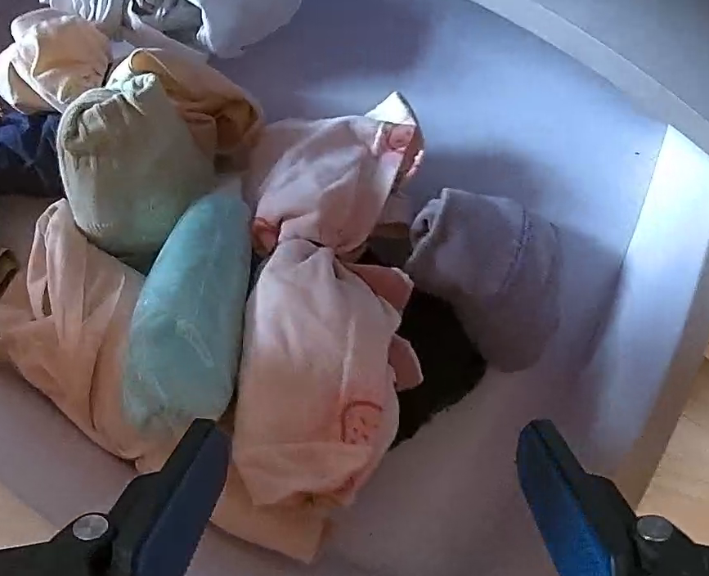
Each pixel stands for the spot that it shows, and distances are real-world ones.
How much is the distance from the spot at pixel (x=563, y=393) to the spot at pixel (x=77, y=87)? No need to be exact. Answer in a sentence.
distance from the spot at pixel (x=563, y=393) to the spot at pixel (x=77, y=87) is roughly 295 millimeters
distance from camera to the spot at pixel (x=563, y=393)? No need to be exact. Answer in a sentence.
Seen from the camera, the spot at pixel (x=563, y=393) lies at a depth of 241 millimeters.
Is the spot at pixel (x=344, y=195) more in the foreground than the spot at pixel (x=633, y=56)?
no
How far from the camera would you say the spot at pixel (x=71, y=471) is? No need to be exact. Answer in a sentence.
The z-distance from the camera to the spot at pixel (x=71, y=471) is 183 millimeters.
